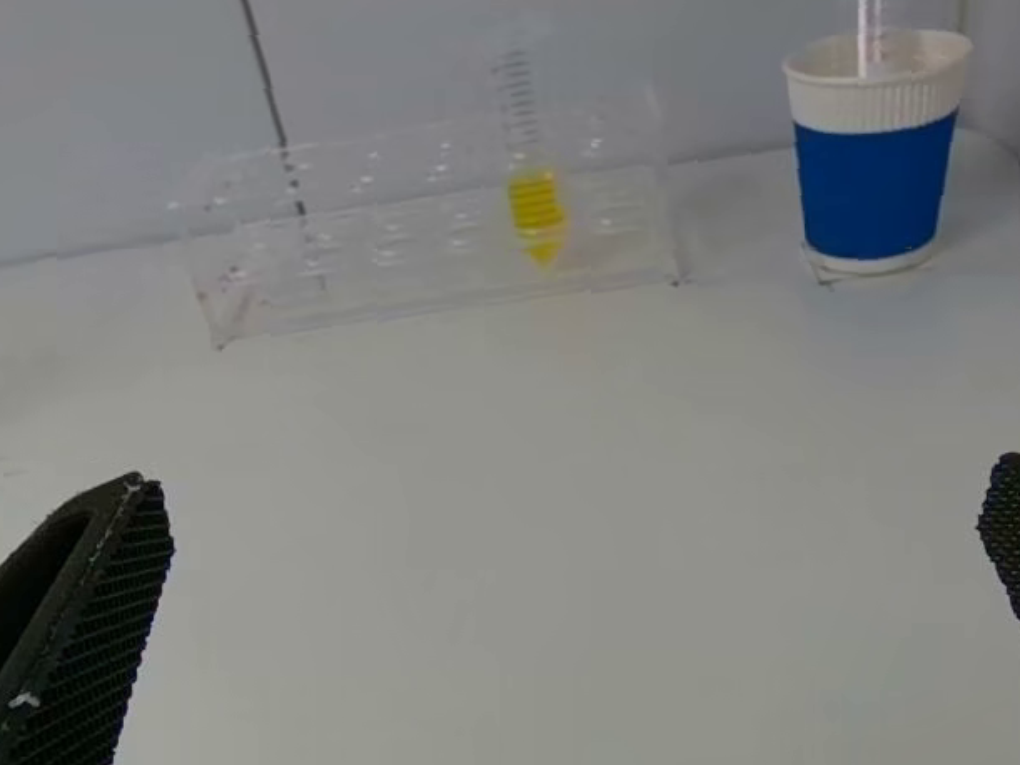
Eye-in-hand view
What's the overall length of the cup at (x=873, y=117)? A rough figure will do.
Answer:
about 0.10 m
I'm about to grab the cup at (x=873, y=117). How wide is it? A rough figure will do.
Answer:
about 0.06 m
